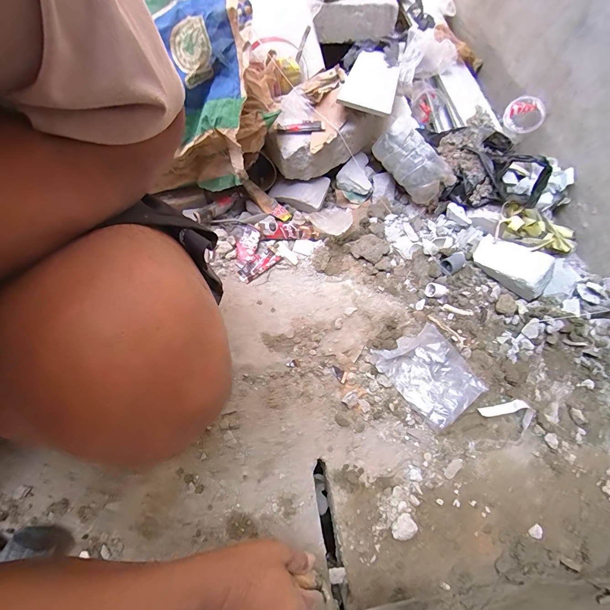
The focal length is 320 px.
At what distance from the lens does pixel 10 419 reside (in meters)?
0.19

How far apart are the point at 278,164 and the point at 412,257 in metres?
0.31

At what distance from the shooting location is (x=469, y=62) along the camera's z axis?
0.77m

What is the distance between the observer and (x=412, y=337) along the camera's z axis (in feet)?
1.91

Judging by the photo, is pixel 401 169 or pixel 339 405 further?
pixel 401 169

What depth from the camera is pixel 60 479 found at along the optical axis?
0.50 meters

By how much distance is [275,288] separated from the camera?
2.039 feet

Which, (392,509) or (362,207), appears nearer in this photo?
(392,509)

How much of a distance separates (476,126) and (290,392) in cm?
65.9

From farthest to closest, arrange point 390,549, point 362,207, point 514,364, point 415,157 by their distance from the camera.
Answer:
1. point 362,207
2. point 415,157
3. point 514,364
4. point 390,549

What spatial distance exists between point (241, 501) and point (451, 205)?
658 mm

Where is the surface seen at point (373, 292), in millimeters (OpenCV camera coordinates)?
(130, -23, 617)

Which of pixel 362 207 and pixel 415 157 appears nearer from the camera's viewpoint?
pixel 415 157

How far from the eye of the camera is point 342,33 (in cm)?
73.0

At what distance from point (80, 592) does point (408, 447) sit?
0.45 m

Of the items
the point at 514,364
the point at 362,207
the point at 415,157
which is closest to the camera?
the point at 514,364

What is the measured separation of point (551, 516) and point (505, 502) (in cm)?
6.9

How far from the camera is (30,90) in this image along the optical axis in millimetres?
153

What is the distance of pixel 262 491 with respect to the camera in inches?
19.60

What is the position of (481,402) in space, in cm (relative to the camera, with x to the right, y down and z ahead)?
(29.6, 16.3, 54.4)

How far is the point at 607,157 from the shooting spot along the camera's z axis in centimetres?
55.3

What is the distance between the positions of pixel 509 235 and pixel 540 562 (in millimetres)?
521

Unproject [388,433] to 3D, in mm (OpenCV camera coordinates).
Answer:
(139, 214, 538)
